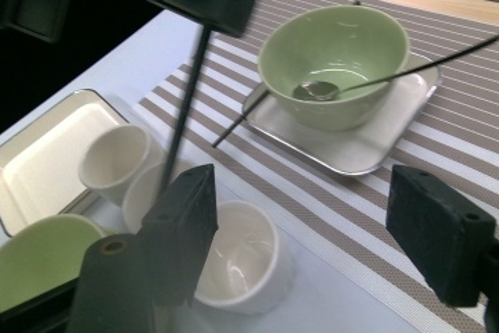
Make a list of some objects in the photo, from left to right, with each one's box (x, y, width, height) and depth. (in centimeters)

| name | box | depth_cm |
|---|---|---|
| white cup | [79, 123, 86, 84] | 26.3 |
| white cup | [122, 160, 73, 73] | 22.3 |
| white cup | [195, 201, 99, 114] | 23.0 |
| white rectangular tray | [243, 54, 198, 122] | 26.4 |
| green bowl | [258, 6, 152, 124] | 29.2 |

